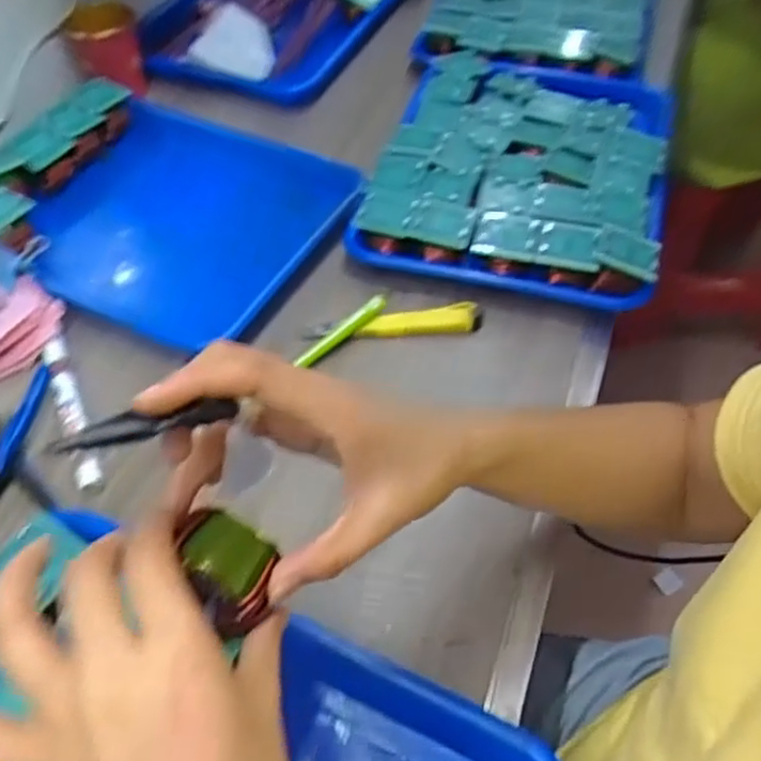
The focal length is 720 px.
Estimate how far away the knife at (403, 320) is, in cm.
55.6
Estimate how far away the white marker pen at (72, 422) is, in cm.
49.6
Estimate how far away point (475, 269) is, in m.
0.632
